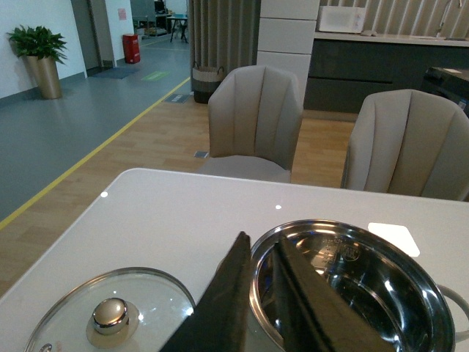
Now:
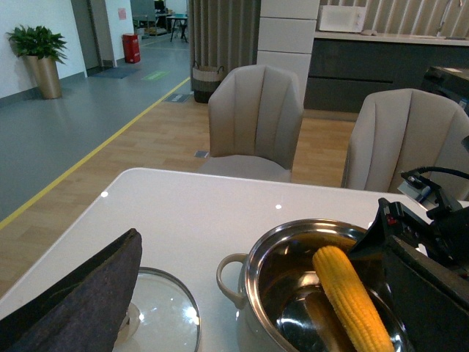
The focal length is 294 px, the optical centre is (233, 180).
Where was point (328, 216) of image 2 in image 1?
[328, 217]
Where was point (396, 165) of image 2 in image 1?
[395, 165]
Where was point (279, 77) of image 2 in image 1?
[279, 77]
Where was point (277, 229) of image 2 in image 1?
[276, 230]
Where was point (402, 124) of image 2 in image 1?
[402, 124]
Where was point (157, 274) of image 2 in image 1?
[156, 274]
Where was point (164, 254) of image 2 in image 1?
[163, 254]
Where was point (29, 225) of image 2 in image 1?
[29, 225]
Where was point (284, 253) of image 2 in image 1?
hidden
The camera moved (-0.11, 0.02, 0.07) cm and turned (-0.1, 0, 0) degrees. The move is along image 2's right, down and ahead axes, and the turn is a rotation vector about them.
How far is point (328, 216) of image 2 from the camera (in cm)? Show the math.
In image 1: (328, 217)
Lens distortion: small
Without the rotation = (328, 217) rotated by (0.1, 0, 0) degrees = (328, 216)
Shift in x = 328 - 328 = 0 px, too small to triangulate
Estimated depth ≈ 69.7 cm
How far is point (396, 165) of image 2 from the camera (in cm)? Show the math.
In image 1: (395, 165)
Lens distortion: small
Without the rotation = (395, 165) rotated by (0.1, 0, 0) degrees = (395, 164)
Shift in x = 395 - 396 = -1 px, too small to triangulate
Estimated depth ≈ 115.1 cm
